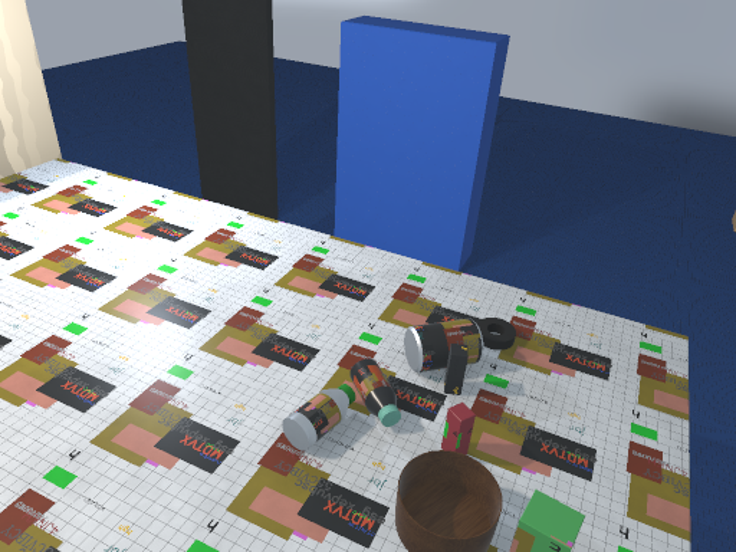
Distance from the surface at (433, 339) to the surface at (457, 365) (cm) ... 5.8
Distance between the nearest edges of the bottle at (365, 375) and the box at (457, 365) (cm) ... 8.6
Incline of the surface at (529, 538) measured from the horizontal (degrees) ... 90
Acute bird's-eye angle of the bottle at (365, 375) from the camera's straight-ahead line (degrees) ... 24
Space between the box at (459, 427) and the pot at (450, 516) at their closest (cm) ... 3.7
